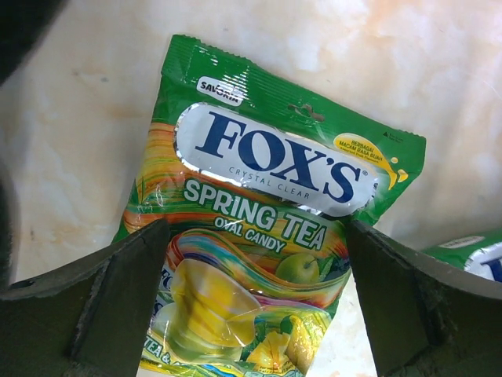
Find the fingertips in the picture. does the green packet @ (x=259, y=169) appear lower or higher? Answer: Higher.
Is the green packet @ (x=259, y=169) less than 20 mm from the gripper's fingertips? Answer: No.
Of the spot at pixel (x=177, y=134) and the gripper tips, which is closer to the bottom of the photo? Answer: The gripper tips.
